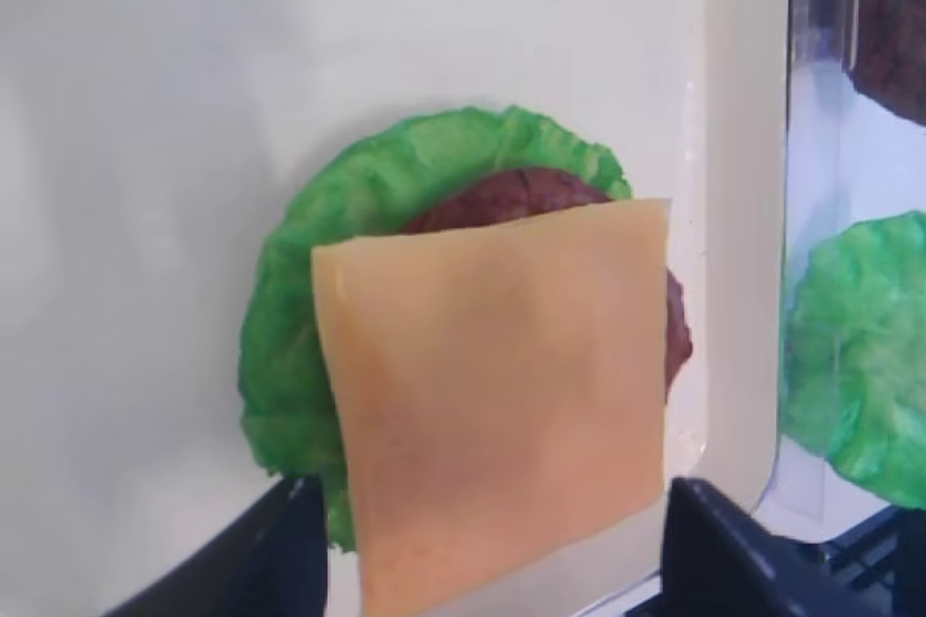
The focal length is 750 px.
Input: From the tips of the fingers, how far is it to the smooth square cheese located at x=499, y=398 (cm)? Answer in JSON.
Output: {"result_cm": 4.0}
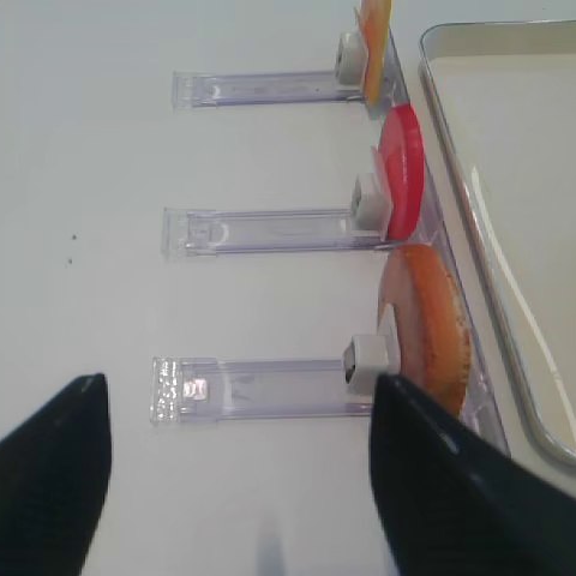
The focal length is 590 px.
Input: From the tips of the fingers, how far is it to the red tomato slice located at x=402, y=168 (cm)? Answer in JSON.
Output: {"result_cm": 24.8}
